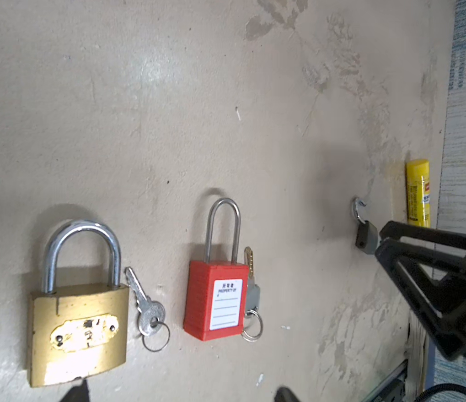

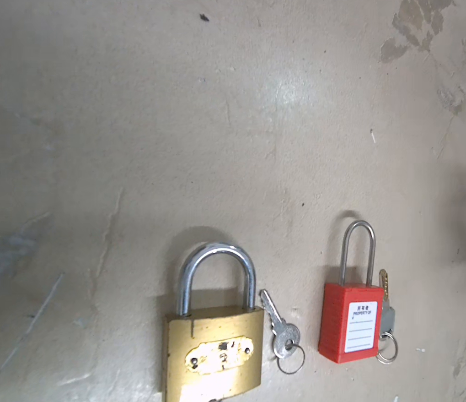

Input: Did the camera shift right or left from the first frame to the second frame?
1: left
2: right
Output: 1
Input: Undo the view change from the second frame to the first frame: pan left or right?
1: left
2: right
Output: 1
